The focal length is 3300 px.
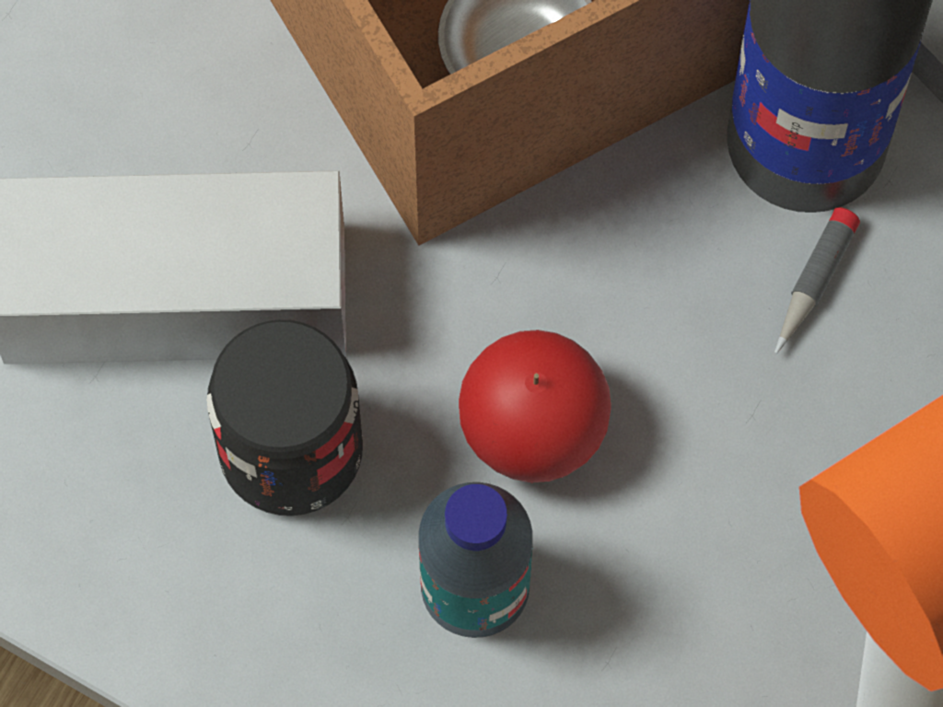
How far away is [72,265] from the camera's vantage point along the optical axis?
1698 millimetres

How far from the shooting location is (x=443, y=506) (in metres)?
1.62

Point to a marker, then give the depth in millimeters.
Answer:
(819, 270), 1760 millimeters

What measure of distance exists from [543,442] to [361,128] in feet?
0.69

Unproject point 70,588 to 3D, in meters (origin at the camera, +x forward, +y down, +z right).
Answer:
(1.715, 0.122, -0.208)

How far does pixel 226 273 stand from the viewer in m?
1.70

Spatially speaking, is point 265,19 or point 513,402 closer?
point 513,402

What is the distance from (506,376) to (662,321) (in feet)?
0.41

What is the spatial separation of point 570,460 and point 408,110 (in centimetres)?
20.2

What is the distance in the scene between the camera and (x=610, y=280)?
177.4 cm

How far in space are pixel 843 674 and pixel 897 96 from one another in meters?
0.30

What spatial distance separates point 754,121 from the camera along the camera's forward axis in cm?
172.1

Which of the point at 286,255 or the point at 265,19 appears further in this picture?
the point at 265,19

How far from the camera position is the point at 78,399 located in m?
1.75

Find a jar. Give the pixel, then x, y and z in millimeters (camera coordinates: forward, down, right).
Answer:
[285,417], at (1637, 32, -92)

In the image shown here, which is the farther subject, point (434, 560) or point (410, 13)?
point (410, 13)

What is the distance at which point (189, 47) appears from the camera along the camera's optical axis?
182.2cm

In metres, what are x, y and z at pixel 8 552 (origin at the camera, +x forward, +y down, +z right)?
(1.721, 0.104, -0.241)

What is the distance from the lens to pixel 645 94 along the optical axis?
1.76m
